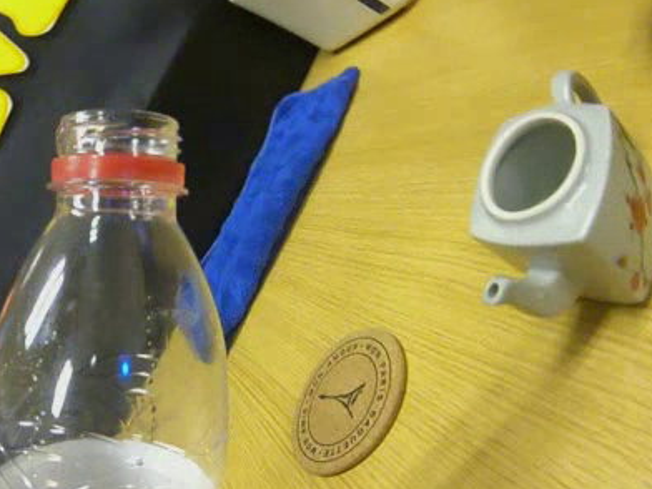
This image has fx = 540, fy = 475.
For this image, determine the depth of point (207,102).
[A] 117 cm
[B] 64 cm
B
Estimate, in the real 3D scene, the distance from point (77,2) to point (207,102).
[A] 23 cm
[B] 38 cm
A
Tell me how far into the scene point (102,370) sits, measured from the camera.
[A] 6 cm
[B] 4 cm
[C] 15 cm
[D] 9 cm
D
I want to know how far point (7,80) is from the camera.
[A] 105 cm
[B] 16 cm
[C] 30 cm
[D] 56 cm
D
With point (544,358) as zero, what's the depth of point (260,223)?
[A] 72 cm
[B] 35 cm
B
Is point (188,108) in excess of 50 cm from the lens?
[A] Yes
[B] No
A
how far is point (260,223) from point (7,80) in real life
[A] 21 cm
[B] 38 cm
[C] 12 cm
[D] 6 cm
B
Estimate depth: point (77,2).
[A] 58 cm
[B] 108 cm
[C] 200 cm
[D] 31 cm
A
